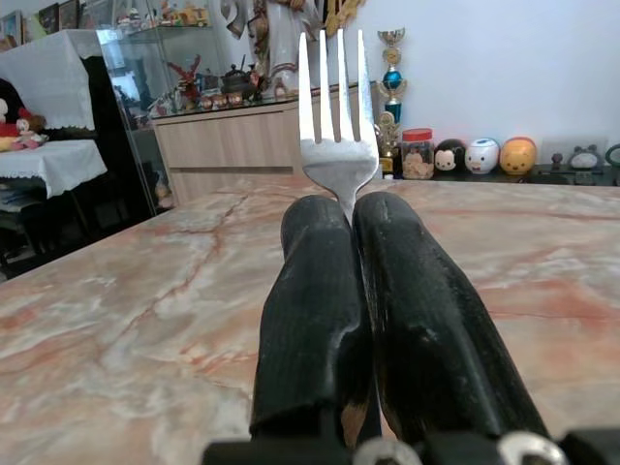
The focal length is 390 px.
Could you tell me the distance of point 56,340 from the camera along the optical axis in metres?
0.419

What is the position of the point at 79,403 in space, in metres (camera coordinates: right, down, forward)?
(-0.191, 0.147, 0.324)

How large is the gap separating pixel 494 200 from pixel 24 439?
24.97 inches

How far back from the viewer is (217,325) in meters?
0.402

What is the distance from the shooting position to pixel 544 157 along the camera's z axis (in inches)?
46.52

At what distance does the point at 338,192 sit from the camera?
0.111 m

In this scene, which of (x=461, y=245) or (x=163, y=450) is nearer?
(x=163, y=450)

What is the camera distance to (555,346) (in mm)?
307

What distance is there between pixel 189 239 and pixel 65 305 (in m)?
0.206

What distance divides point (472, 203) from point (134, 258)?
1.763 feet

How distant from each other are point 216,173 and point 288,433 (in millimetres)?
1208

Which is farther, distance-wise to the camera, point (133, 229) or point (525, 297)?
point (133, 229)

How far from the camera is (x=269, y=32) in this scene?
128.2 centimetres

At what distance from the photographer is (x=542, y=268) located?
412mm

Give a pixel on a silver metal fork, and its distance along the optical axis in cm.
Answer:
[339,165], 11.4 cm

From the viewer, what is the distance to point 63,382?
35.2cm

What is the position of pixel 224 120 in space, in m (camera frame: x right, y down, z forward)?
(-0.243, -0.305, 1.118)

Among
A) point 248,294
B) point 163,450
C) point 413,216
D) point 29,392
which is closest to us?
point 413,216
